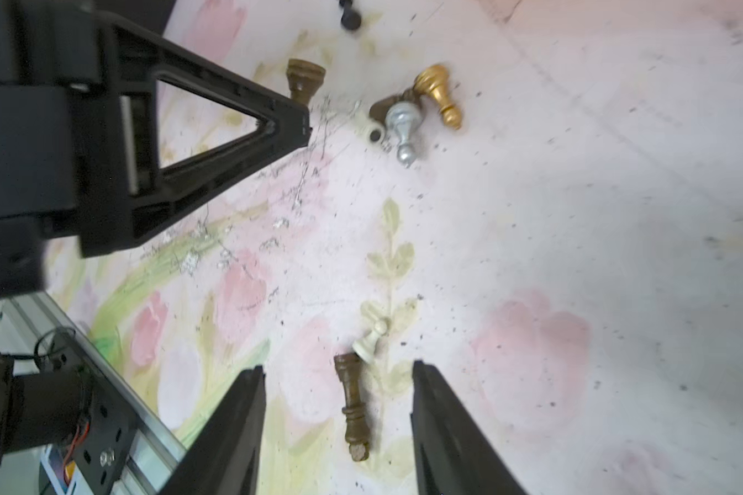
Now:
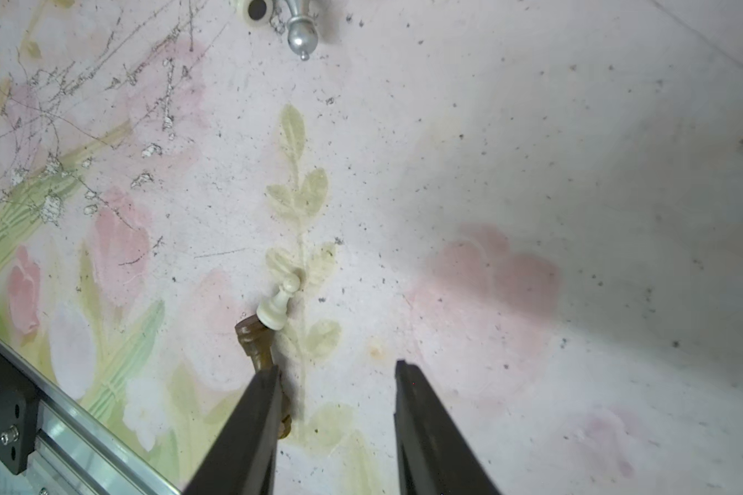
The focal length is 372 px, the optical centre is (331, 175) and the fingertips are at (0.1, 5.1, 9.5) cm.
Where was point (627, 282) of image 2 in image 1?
[641, 337]
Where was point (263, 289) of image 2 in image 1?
[356, 333]
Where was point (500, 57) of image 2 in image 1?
[539, 176]
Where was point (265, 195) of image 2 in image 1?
[365, 260]
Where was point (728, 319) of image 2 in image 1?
[719, 368]
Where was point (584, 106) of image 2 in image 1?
[599, 210]
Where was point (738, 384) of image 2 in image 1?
[736, 423]
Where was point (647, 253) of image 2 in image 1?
[653, 315]
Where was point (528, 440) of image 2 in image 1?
[573, 473]
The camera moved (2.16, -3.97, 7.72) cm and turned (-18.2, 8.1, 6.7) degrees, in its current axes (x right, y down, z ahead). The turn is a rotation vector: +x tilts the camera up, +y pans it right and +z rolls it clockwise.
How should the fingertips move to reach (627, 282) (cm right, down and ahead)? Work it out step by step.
In image 1: (641, 337)
Lens distortion: small
Corrected for the turn = (641, 337) rotated by (18.2, -8.1, -6.7) degrees = (553, 173)
Disparity in y = 173 - 282 = -109 px
Pixels from centre = 173 - 175 = -2 px
Depth = (focal length * move down - pixels from centre * move ahead) / disparity = (372 * (-3.97) - (-2) * 7.72) / (-109) = (-1476.84 - (-15.44)) / (-109) = -1461.4 / (-109) = 13.4 cm
Right of the camera ~ 10.7 cm
Down from the camera ~ 3.6 cm
Offset = (right, down, depth) - fingertips = (10.7, 3.6, 13.4) - (0.1, 5.1, 9.5) = (10.6, -1.5, 3.9) cm
Between the fingers? no
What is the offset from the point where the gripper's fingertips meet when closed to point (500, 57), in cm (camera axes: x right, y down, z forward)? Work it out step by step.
In image 1: (539, 176)
Lens distortion: small
Corrected for the turn = (539, 176) rotated by (18.2, -8.1, -6.7) degrees = (476, 36)
Disparity in x = 476 - 500 = -24 px
Pixels from centre = 476 - 331 = 145 px
Depth = (focal length * move right - pixels from centre * move ahead) / disparity = (372 * 2.16 - 145 * 7.72) / (-24) = (803.52 - 1119.4) / (-24) = -315.88 / (-24) = 13.2 cm
Right of the camera ~ 6.0 cm
Down from the camera ~ -3.9 cm
Offset = (right, down, depth) - fingertips = (6.0, -3.9, 13.2) - (0.1, 5.1, 9.5) = (5.9, -9.0, 3.7) cm
Between the fingers? no
